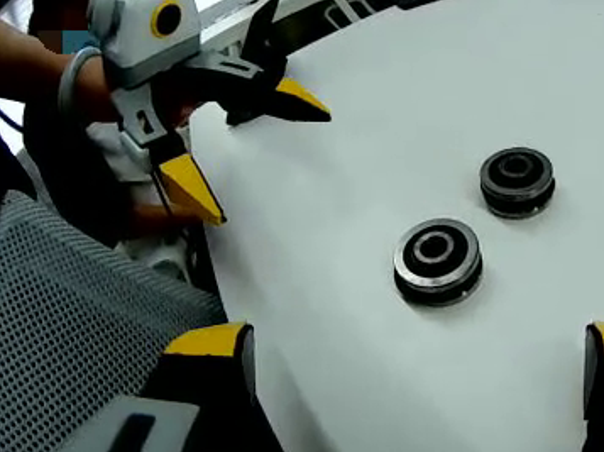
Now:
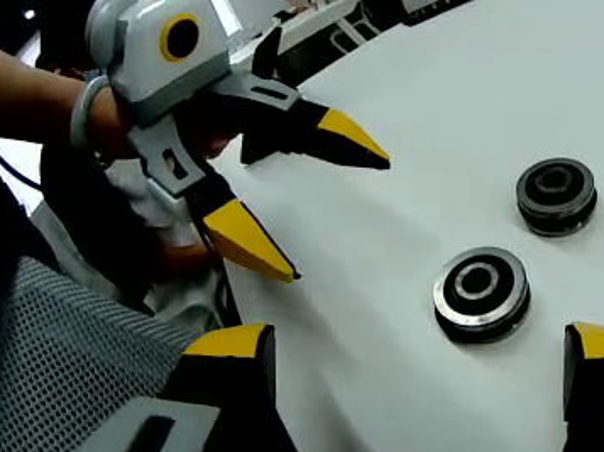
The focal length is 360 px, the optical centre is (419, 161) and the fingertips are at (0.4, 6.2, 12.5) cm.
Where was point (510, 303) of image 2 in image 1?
[463, 270]
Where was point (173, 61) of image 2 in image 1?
[159, 37]
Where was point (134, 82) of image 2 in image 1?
[125, 51]
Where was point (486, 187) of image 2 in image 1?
[450, 166]
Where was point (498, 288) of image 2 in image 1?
[452, 255]
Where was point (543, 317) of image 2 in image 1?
[495, 288]
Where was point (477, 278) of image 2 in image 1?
[435, 245]
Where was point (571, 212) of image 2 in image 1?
[528, 196]
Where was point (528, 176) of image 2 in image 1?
[492, 161]
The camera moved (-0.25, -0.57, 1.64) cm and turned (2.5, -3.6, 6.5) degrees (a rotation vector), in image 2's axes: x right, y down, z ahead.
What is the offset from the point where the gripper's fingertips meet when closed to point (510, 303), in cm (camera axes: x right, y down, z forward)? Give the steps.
Same point in image 1: (463, 270)
Lens distortion: too large to triangulate
Depth: about 13.3 cm
Right of the camera: about 3.7 cm
Down from the camera: about 5.7 cm
From the fingertips = (right, down, depth) - fingertips = (3.7, 5.7, 13.3) - (0.4, 6.2, 12.5) = (3.3, -0.5, 0.8) cm
Would closing now pinch that exact spot? maybe
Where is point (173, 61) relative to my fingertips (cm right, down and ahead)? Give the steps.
Same point in image 1: (159, 37)
Lens distortion: too large to triangulate
Depth: about 15.8 cm
Right of the camera: about -13.5 cm
Down from the camera: about -5.5 cm
From the fingertips = (right, down, depth) - fingertips = (-13.5, -5.5, 15.8) - (0.4, 6.2, 12.5) = (-13.9, -11.7, 3.3) cm
Would closing now pinch that exact spot? no
